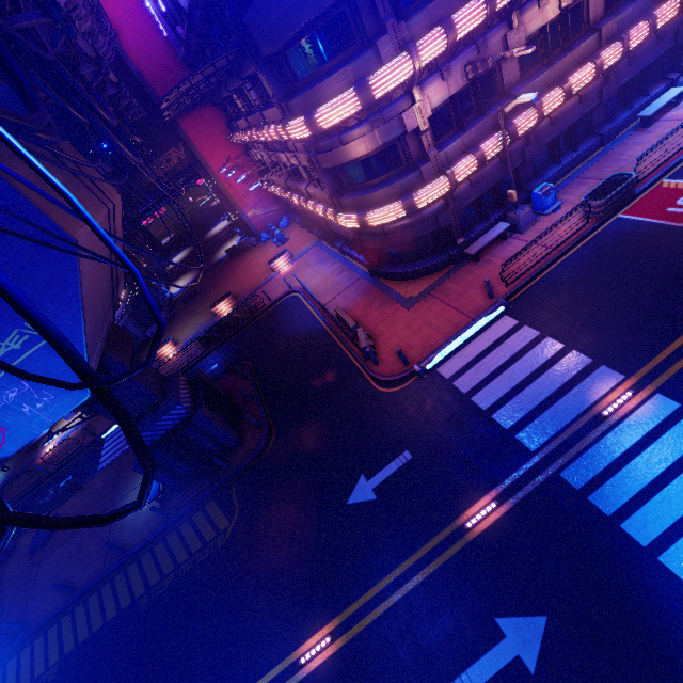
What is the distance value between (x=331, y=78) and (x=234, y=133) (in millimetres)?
18109

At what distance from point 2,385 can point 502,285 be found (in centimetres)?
1836

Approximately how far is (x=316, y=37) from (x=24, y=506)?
110 feet

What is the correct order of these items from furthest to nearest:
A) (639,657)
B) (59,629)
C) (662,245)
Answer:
(59,629) → (662,245) → (639,657)

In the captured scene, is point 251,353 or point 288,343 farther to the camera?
point 251,353

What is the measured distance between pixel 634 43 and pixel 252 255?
30342 mm

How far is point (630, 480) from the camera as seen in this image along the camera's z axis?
355 inches

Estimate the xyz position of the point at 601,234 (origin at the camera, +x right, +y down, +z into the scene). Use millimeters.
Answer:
(11372, -4694, 14945)

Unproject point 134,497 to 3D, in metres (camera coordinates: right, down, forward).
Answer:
(-11.14, 8.43, 18.42)

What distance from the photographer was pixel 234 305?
29.0 meters

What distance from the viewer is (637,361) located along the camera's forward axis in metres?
10.8

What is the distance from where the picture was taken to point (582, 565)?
8406mm

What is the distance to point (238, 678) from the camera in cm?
1045

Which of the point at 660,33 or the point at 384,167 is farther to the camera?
the point at 660,33

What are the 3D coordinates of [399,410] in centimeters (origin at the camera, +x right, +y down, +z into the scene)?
(239, 283, 1403)

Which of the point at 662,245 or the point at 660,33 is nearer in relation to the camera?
the point at 662,245

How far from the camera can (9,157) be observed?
8961mm

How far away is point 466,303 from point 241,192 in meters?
27.4

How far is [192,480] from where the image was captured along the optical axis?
1702cm

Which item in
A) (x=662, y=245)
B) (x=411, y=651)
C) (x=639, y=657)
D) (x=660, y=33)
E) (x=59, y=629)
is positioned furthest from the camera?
(x=660, y=33)

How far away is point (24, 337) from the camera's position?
9430 mm

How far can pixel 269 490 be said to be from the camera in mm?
14594

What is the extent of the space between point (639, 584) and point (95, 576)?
20.8 m
